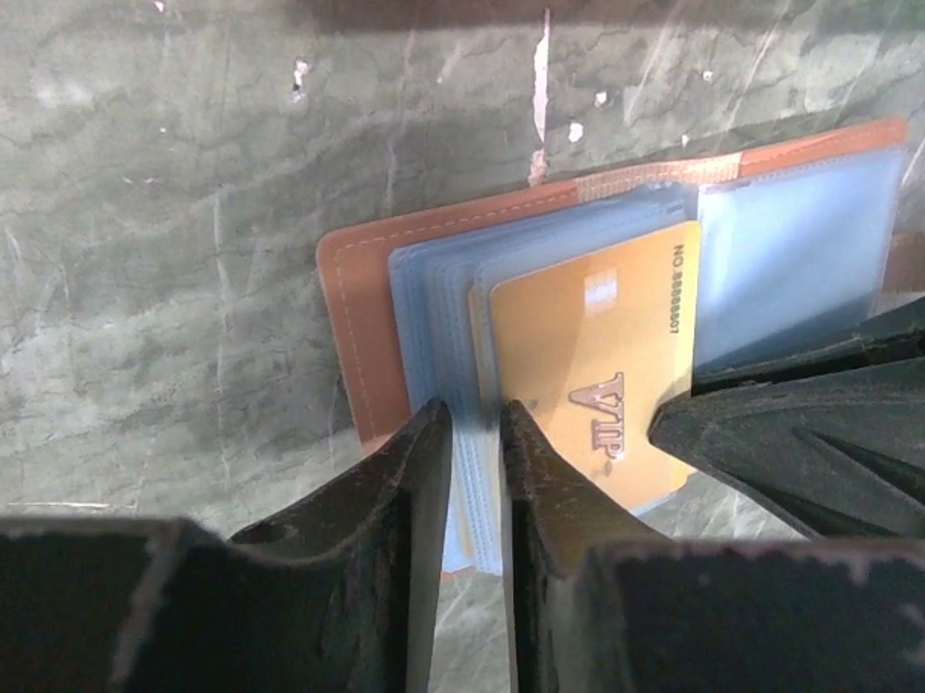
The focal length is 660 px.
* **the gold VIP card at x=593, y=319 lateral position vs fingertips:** 3 cm right.
